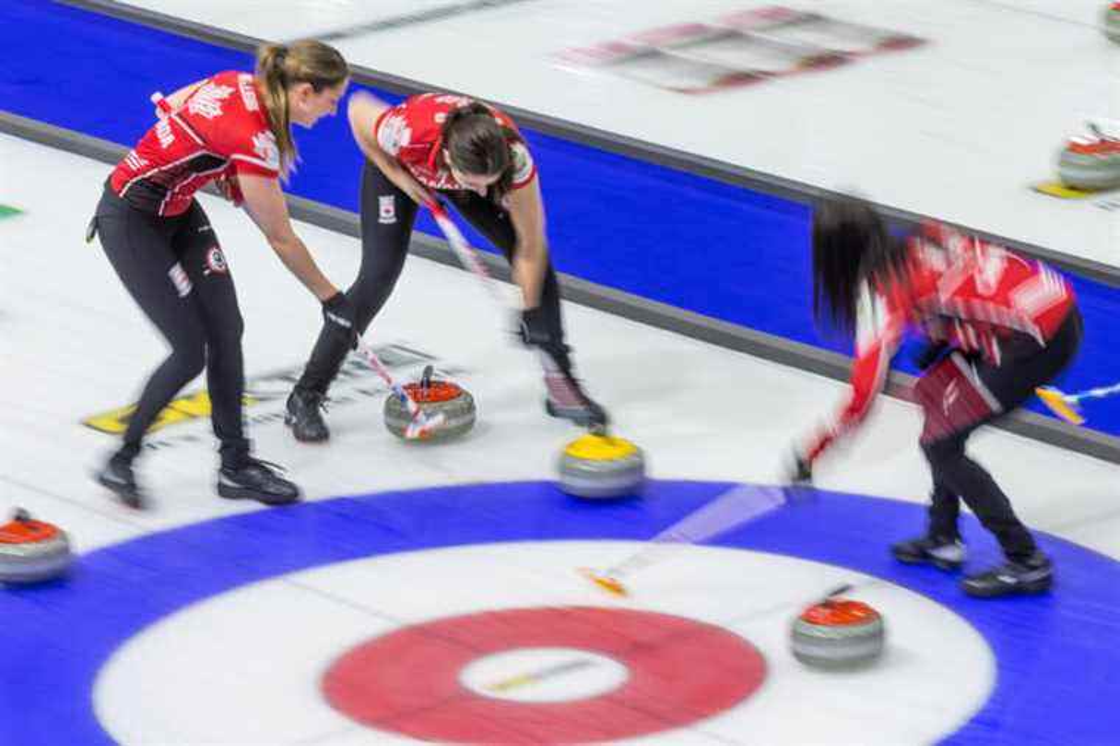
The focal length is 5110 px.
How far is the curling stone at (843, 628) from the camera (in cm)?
1267.2
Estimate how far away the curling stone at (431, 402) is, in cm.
1576.6
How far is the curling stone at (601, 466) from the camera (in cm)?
1487.5
